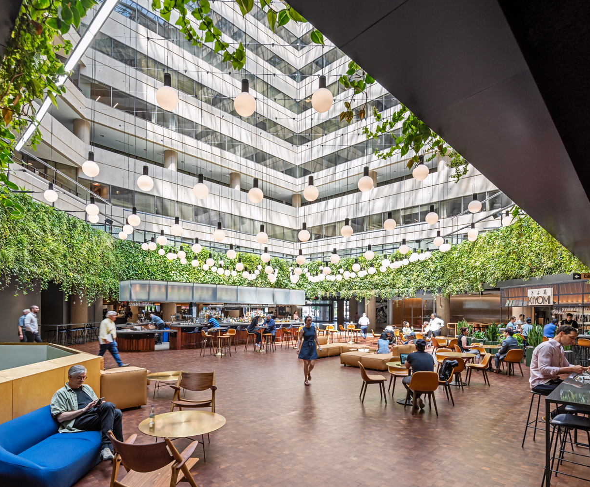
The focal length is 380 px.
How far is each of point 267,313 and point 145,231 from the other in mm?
9141

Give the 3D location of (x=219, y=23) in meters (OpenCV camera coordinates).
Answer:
(-4.48, -13.07, 22.43)

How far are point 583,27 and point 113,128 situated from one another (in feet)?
64.6

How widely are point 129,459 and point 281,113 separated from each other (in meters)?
25.9

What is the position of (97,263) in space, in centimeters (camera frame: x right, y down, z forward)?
(-801, 81, 1513)

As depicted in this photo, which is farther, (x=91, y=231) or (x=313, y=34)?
(x=91, y=231)

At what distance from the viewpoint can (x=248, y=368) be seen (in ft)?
34.4

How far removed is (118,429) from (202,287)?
15483 millimetres

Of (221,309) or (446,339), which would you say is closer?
(446,339)

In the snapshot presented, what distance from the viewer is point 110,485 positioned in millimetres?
2994

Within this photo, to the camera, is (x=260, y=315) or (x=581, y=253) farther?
(x=260, y=315)

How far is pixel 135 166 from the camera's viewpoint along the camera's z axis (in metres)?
18.6

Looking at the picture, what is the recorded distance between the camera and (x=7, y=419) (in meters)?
3.88

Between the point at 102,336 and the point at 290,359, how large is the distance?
614 centimetres

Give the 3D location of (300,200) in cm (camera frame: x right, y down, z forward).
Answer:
(38, -317, 2787)

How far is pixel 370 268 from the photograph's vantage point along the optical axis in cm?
1564

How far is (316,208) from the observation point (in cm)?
2651

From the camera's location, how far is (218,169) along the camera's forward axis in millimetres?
22830

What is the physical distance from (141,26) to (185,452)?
70.7 feet

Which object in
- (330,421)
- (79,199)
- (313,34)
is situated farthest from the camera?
(79,199)

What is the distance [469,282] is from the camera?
18043 millimetres

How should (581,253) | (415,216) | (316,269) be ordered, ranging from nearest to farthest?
1. (581,253)
2. (415,216)
3. (316,269)

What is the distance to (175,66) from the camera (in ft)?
67.7
